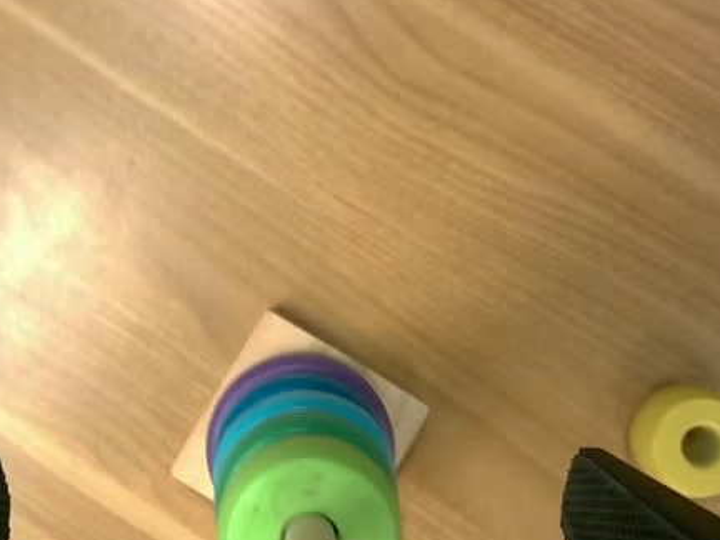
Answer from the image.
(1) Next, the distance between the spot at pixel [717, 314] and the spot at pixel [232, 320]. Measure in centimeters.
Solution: Approximately 22.6 cm.
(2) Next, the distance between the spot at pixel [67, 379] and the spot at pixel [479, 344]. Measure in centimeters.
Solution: Approximately 19.1 cm.
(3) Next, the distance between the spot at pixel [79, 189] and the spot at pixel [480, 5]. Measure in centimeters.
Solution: Approximately 20.5 cm.
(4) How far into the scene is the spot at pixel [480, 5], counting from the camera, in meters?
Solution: Approximately 0.303 m.
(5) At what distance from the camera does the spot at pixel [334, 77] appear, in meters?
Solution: Approximately 0.297 m.
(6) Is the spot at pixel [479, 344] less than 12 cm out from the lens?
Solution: No.
